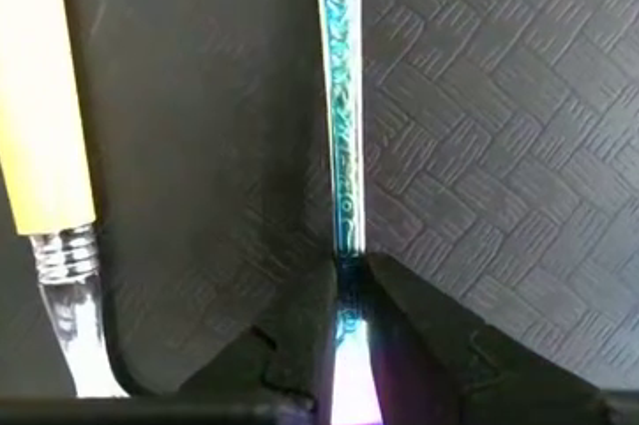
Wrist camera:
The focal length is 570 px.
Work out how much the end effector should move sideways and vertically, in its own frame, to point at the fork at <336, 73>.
Left by 0.004 meters; up by 0.037 meters.

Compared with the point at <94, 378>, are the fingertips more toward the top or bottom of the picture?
Top.

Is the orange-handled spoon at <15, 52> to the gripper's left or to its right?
Left.

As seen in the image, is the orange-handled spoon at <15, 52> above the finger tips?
Yes.

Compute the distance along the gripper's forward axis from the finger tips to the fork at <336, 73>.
0.007 meters.

